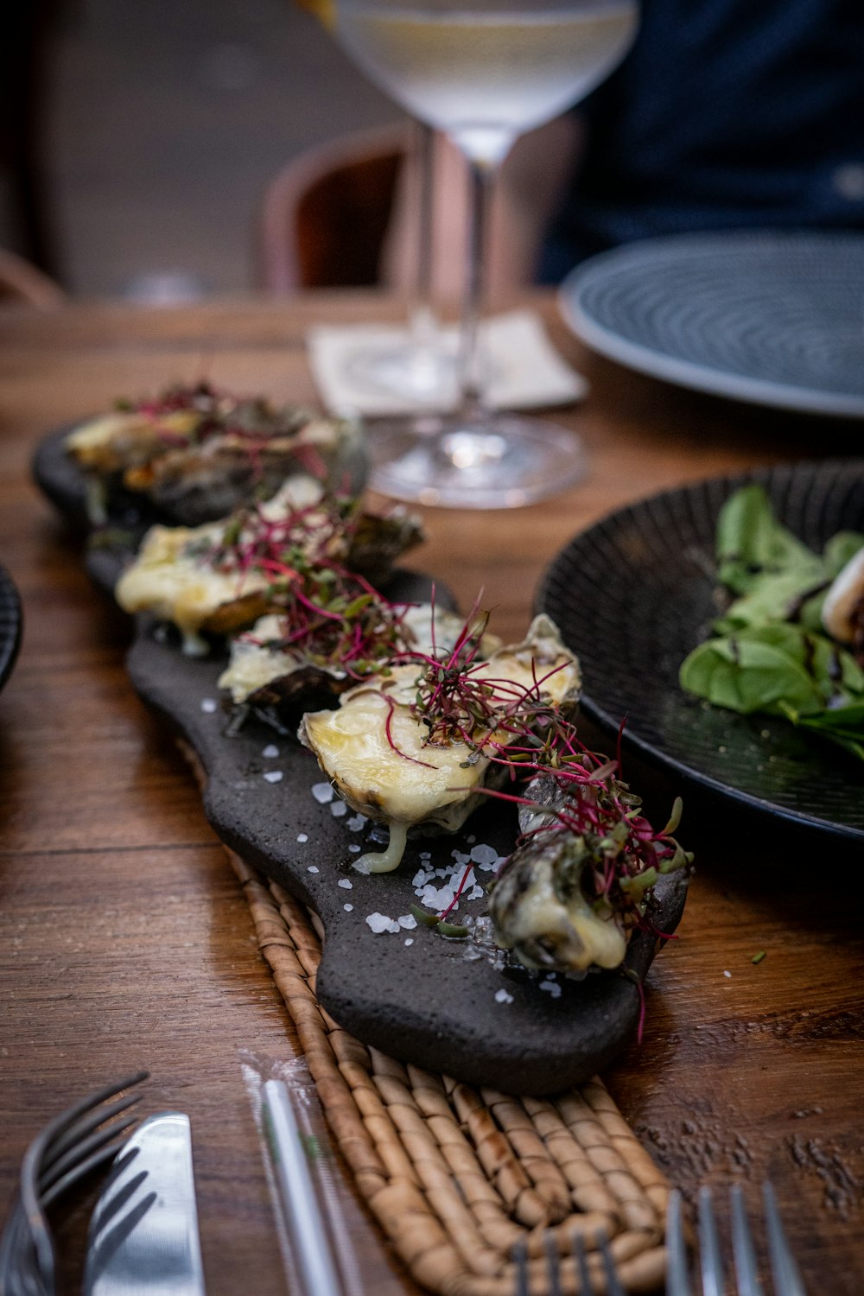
Tip to tip, the oyster shell at (212, 454) measures about 9.4 cm.
Taking its longest dimension, the baked oyster at (245, 564) measures about 8.8 cm.
The length of the paper napkin at (498, 352) is about 11.1 cm.
The distance between the lens and the oyster shell at (212, 454) is 59.2 cm.
For the baked oyster at (245, 564) versus the paper napkin at (498, 352), closer to the camera is the baked oyster.
